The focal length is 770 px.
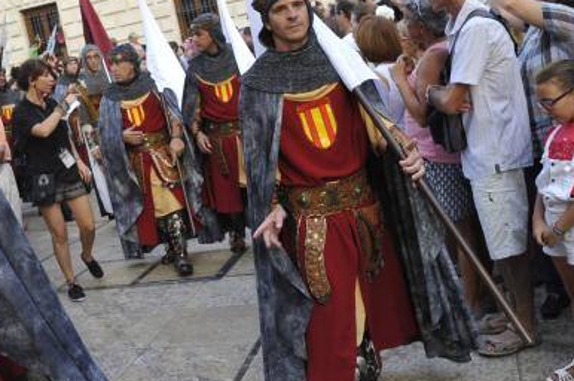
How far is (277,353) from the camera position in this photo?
3.50m

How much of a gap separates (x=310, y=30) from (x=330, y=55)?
181mm

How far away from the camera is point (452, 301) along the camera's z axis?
11.6 ft

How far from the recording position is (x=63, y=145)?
6244 millimetres

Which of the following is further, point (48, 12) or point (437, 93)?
point (48, 12)

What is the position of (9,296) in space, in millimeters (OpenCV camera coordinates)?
(-1040, 399, 2817)

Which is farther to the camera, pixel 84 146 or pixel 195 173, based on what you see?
pixel 84 146

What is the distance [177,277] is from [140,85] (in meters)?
1.65

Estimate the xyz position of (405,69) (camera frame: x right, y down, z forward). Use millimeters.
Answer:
(647, -672, 4311)

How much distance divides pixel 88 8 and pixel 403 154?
5.33 metres

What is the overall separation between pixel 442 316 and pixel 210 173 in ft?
10.8

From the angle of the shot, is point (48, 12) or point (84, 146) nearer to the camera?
point (84, 146)

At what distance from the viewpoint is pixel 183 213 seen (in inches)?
257

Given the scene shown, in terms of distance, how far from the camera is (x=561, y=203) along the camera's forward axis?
130 inches

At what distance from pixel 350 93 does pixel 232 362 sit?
183 centimetres

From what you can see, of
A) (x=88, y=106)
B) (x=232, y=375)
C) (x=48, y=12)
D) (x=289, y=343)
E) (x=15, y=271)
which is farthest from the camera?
(x=48, y=12)

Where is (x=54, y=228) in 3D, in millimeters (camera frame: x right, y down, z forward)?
(-1880, 307, 6083)

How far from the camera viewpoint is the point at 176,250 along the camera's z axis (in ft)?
21.3

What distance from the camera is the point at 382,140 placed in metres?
3.37

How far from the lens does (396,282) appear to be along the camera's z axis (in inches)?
143

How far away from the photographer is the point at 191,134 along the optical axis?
6.38m

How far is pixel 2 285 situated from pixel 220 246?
14.1 ft

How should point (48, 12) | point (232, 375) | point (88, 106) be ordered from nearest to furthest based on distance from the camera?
point (232, 375), point (88, 106), point (48, 12)
